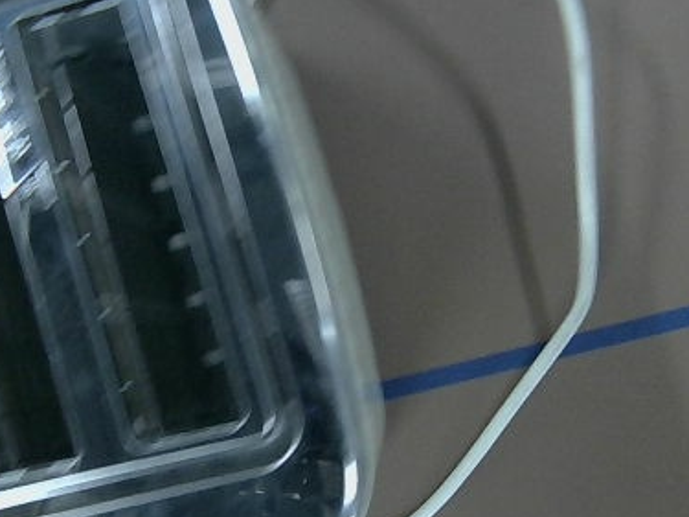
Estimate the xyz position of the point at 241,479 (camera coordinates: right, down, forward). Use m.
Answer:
(-0.029, 0.062, 0.251)

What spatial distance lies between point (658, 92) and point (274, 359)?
27.3 cm

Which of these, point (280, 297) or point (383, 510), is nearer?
point (280, 297)

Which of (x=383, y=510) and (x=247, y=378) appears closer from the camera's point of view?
(x=247, y=378)

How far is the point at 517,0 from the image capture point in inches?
17.77

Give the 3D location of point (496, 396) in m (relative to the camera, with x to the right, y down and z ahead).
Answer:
(0.074, 0.067, 0.429)

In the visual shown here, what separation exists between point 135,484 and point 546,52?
0.299 metres

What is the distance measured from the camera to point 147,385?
26.9 cm

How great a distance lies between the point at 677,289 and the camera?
423 millimetres

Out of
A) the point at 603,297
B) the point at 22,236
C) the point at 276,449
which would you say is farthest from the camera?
the point at 603,297

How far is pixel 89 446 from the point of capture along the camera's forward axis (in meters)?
0.259

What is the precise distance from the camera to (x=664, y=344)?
42.0cm

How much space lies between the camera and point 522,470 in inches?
16.66

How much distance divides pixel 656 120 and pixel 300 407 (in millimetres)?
268

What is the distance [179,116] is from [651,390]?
0.267m

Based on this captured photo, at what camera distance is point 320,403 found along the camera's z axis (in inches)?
9.92

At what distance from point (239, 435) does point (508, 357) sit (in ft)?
0.680

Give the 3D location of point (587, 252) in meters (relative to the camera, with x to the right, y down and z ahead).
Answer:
(0.117, -0.003, 0.431)

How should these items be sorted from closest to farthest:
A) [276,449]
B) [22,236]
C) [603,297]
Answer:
[276,449] → [22,236] → [603,297]

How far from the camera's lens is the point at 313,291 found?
25.6 cm

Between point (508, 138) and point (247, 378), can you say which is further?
point (508, 138)

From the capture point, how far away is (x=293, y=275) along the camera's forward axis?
0.843ft

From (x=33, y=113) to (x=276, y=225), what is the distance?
0.084 metres
